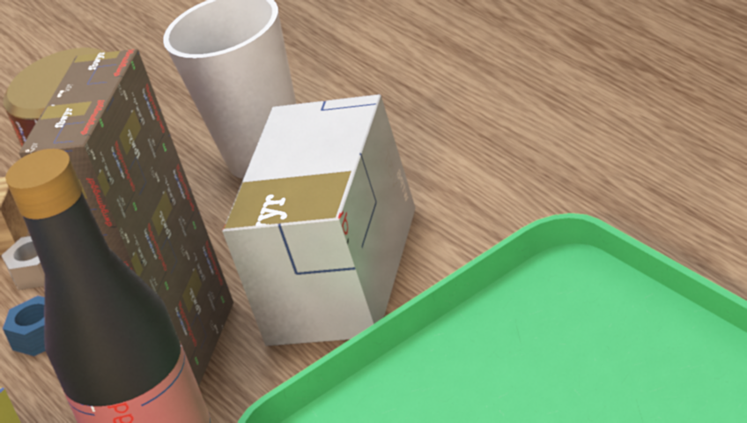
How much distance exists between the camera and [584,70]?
1319 mm

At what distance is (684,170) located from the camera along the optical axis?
120.2 centimetres

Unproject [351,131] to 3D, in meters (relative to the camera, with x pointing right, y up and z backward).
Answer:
(-0.012, 0.045, -1.171)

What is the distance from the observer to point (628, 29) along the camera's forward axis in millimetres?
1345

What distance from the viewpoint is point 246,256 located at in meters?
1.132

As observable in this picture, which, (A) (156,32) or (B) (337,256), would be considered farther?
(A) (156,32)

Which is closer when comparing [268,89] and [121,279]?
[121,279]

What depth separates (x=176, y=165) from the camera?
115.0cm

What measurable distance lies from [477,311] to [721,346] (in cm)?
14.4

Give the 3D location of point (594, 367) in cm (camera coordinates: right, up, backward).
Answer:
(11.4, -8.0, -107.7)

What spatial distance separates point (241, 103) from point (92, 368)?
350 millimetres

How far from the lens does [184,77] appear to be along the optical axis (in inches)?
50.34

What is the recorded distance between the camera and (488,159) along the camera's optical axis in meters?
1.264

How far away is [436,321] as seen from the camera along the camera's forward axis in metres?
1.143

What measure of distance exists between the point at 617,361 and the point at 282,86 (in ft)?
1.049

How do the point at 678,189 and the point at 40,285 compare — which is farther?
the point at 40,285

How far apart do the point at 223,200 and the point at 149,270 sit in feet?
0.671

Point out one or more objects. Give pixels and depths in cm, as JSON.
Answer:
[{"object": "cup", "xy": [234, 73], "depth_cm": 126.0}, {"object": "box", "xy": [321, 220], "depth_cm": 110.7}]
